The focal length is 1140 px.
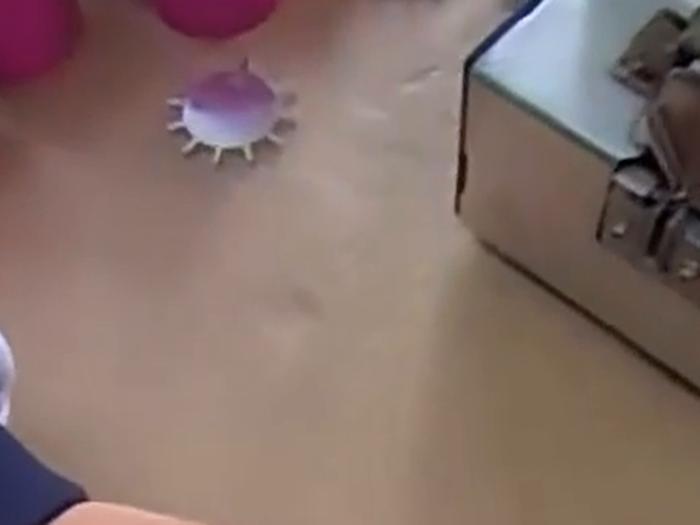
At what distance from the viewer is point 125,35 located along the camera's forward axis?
40.7 centimetres

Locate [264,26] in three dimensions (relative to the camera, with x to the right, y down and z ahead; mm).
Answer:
(-30, -83, 404)

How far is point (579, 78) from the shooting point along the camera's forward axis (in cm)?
28.5

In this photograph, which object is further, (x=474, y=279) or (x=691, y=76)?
(x=474, y=279)

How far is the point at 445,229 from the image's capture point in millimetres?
355

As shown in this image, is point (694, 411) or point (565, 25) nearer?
point (565, 25)

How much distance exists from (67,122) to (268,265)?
9.2 centimetres

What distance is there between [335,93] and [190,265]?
0.078 m

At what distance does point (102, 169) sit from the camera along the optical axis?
38.4 cm

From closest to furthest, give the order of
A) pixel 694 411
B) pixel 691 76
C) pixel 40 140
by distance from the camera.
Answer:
1. pixel 691 76
2. pixel 694 411
3. pixel 40 140

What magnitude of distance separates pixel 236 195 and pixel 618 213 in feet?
0.450

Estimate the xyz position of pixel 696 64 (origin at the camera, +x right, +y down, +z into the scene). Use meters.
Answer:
(0.078, -0.044, 0.257)

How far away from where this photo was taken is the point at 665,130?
0.268m

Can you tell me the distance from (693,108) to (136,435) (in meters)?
0.186

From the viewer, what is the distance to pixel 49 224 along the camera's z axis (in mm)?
374

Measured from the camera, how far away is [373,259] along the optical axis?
0.357 m

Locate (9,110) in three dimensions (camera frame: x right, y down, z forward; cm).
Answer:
(-11.8, -5.2, 39.7)

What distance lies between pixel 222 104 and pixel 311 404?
0.361ft

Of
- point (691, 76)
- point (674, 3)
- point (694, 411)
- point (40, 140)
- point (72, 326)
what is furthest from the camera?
point (40, 140)

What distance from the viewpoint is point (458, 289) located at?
0.347 m

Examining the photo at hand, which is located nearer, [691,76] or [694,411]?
[691,76]

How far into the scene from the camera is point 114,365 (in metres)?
0.349

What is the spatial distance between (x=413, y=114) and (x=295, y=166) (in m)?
0.043
